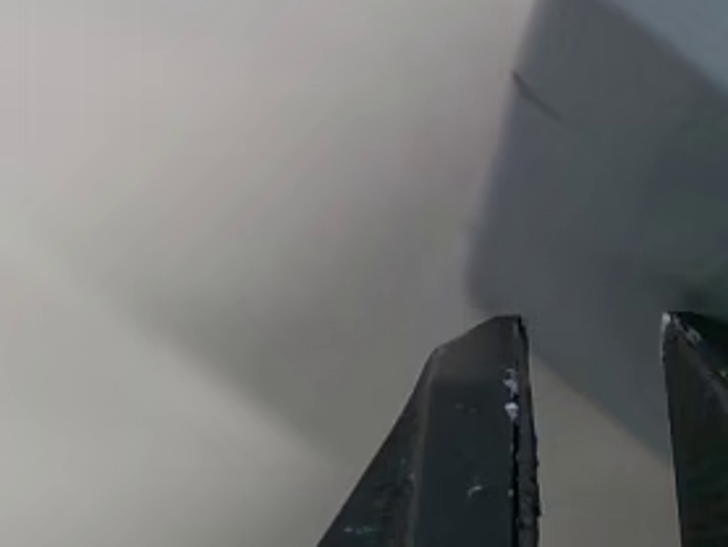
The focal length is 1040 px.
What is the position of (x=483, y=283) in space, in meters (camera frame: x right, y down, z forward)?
(0.014, 0.001, 0.116)

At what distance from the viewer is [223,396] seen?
11.9 cm

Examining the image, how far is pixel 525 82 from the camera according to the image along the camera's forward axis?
90 millimetres

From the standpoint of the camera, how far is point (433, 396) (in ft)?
0.26

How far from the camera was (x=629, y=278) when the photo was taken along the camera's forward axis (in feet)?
0.31

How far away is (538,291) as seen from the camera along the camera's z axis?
107 mm

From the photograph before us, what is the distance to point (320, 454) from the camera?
0.12 m

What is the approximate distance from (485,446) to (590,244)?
31mm

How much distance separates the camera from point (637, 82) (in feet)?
0.26

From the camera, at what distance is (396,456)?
0.248ft

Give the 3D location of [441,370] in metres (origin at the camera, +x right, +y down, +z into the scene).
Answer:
(0.006, 0.008, 0.083)

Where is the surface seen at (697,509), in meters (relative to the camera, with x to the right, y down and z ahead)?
(0.027, 0.019, 0.080)

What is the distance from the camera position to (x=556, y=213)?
9.7cm

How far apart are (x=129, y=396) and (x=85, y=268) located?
17 mm
